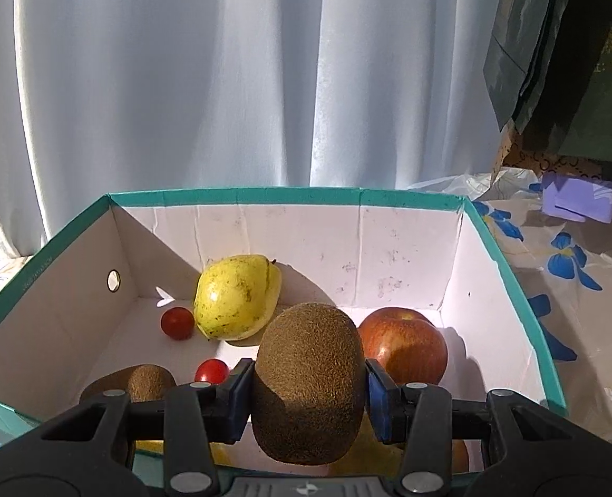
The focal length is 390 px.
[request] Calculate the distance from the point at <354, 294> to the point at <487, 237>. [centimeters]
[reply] My estimate is 13.1 centimeters.
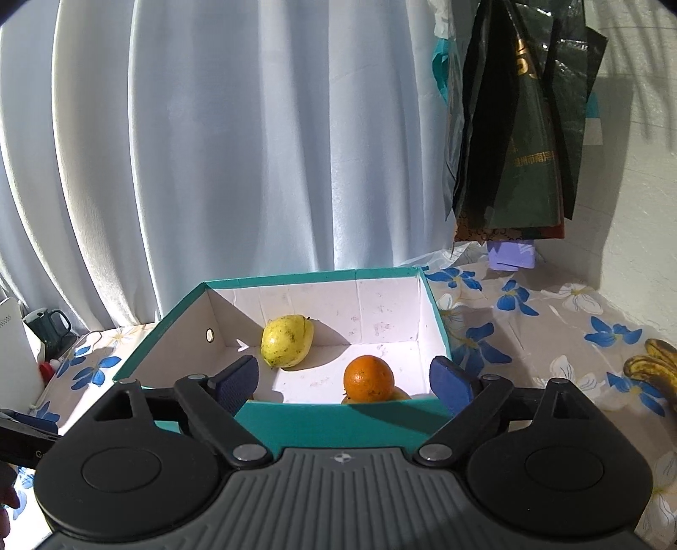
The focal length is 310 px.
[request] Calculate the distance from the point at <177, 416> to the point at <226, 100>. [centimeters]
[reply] My estimate is 49.9 centimeters.
